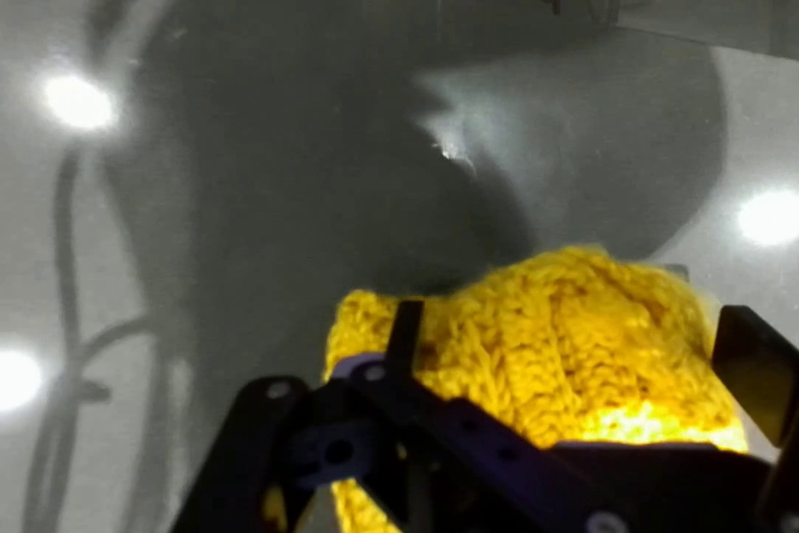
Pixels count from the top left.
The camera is 214 mm above the table.
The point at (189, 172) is 0 mm above the table.
